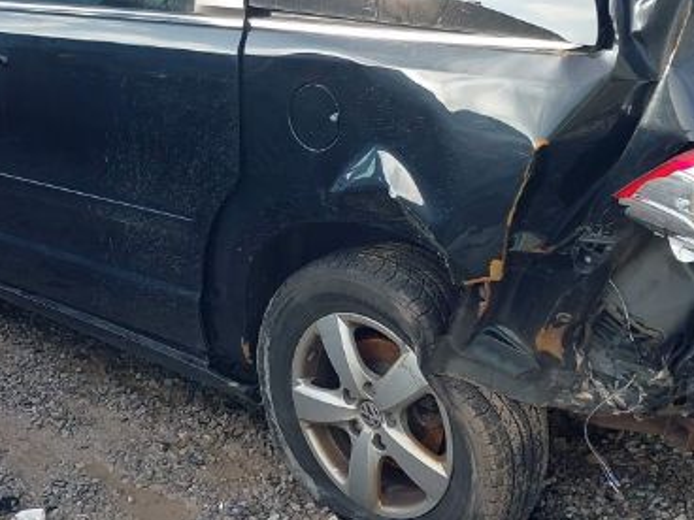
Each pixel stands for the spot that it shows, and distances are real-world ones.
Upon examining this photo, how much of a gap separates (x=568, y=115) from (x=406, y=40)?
1.53 feet

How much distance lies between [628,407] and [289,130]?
1025 mm

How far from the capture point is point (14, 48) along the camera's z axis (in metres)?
3.56

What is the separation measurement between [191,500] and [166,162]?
3.03 feet

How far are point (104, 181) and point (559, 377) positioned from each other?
1.48 metres

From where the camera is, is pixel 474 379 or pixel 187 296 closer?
pixel 474 379

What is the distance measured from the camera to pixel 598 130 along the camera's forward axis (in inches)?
97.1

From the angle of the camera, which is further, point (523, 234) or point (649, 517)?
point (649, 517)

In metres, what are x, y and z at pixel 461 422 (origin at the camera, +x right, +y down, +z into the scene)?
(0.26, 0.37, 2.86)

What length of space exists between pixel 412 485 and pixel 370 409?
257 millimetres

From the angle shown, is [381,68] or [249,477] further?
[249,477]

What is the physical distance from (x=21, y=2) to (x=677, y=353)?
2.19 metres

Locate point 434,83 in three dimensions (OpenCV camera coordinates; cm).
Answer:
(19, -39, 267)

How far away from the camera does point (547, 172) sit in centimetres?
251

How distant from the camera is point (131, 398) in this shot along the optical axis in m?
3.95

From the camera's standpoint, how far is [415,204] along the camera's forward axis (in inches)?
107

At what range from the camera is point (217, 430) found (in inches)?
148

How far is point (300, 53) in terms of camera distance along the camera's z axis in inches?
115

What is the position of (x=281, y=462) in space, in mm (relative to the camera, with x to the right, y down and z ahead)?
(-188, 577, 3556)

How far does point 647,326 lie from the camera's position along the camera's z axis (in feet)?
8.29

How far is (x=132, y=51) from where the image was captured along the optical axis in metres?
3.26
